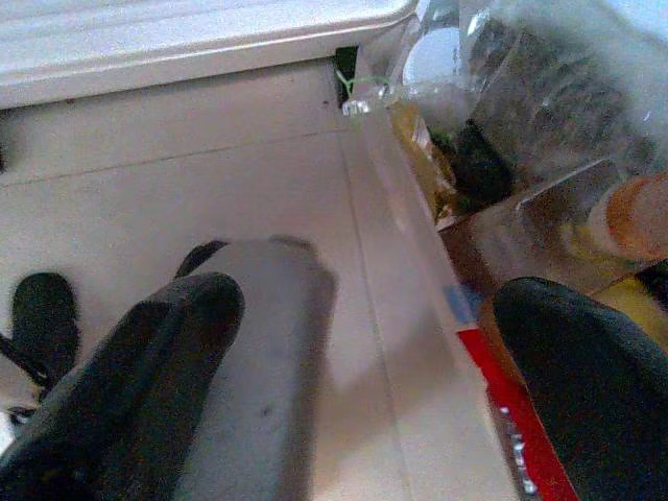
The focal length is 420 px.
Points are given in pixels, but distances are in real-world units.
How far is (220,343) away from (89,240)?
20.07 inches

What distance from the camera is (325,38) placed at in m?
0.479

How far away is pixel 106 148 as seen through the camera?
20.47 inches

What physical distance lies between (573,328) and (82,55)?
0.535 metres

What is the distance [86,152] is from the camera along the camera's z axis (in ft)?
1.700

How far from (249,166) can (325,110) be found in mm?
119

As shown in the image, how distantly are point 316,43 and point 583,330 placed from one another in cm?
48.9

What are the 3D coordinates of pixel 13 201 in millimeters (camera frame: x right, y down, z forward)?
(-398, -57, 517)

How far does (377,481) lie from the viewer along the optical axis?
51.6 cm

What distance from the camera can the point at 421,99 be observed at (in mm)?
499

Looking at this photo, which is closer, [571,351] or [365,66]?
[571,351]

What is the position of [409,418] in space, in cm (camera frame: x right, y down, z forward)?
(9.4, 21.2, 52.2)

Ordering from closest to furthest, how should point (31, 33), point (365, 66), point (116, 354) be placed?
point (116, 354)
point (31, 33)
point (365, 66)

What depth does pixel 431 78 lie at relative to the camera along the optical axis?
0.480m

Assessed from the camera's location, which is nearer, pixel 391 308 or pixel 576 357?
pixel 576 357

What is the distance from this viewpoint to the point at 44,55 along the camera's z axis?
1.423ft

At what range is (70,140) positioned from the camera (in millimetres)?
514

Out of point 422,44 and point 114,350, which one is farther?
point 422,44

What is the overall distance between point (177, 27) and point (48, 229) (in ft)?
0.971

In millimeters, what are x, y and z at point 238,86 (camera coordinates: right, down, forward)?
(-120, -202, 521)

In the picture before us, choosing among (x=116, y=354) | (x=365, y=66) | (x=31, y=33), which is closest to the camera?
(x=116, y=354)

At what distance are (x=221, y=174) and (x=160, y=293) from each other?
480 millimetres

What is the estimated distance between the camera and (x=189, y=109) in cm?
52.3
